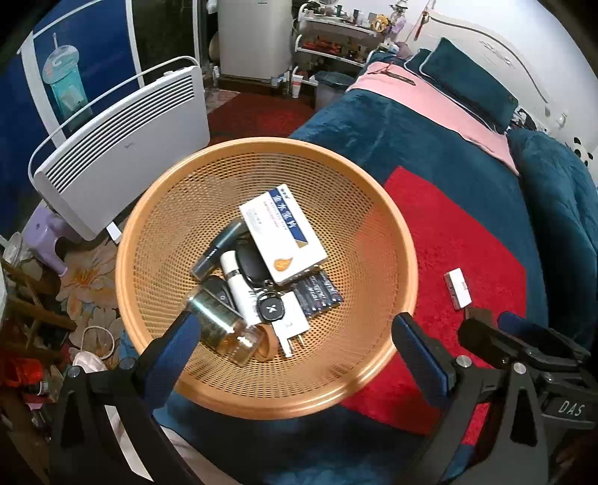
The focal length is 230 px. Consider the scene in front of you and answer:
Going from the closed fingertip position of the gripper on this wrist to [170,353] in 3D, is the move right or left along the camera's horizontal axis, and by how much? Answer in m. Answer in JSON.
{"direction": "left", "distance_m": 0.052}

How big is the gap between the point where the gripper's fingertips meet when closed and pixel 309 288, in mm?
127

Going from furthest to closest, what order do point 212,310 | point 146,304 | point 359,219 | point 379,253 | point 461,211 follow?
point 461,211
point 359,219
point 379,253
point 212,310
point 146,304

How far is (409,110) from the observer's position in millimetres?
622

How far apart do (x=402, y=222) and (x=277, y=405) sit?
7.40 inches

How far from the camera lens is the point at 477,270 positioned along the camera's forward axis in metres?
0.338

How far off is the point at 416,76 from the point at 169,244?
136.9cm

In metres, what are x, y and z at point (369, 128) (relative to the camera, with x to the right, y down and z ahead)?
(0.172, -0.294, 0.485)

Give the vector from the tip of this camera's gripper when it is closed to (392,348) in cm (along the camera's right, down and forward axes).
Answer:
(7.2, 4.1, 2.3)

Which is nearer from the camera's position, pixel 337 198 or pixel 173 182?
pixel 173 182

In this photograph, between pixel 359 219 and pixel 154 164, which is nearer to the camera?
pixel 359 219

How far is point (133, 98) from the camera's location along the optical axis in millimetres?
491

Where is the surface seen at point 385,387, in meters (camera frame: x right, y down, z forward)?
(0.104, 0.164, 0.222)

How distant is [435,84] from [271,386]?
1451mm

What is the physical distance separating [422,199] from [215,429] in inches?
19.03

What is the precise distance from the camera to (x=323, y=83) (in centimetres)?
108.7

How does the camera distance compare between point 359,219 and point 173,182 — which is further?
point 359,219

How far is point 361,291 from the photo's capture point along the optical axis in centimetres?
23.9

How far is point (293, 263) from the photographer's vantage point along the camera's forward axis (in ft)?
0.794

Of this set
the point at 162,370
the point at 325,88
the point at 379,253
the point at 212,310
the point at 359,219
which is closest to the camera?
the point at 162,370

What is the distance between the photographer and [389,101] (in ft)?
2.042

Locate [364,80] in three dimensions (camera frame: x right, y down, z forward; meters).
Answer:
(0.274, -0.696, 0.729)

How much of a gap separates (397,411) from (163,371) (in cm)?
26.7

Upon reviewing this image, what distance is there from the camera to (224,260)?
0.824ft

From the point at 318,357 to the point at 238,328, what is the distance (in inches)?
3.20

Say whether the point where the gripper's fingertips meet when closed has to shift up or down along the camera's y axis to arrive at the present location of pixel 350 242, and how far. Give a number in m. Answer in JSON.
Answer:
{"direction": "up", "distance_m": 0.042}

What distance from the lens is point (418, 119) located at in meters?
0.595
